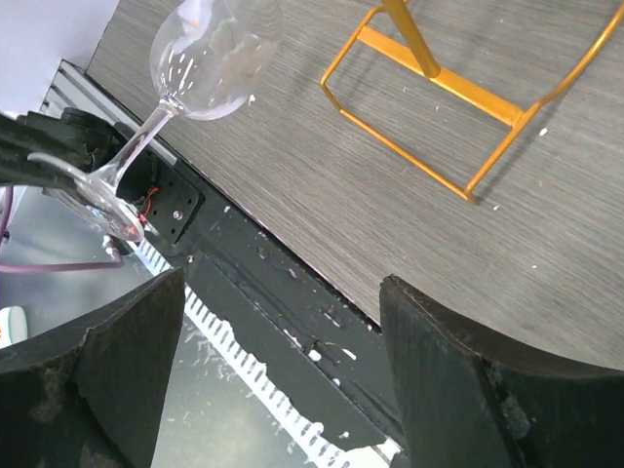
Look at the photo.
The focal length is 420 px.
How much distance separates the camera from the spot at column 468, row 327? Roughly is fine. Tell me briefly. Maybe 97 mm.
Is the spot at column 362, row 239 set back farther from the camera than the spot at column 2, row 364? yes
is the spot at column 467, row 362 behind the spot at column 129, row 204 depth-wise no
So how far away from us is the spot at column 287, row 29 in this picture? Roughly is fine. Tell me briefly. It's 436 mm away.
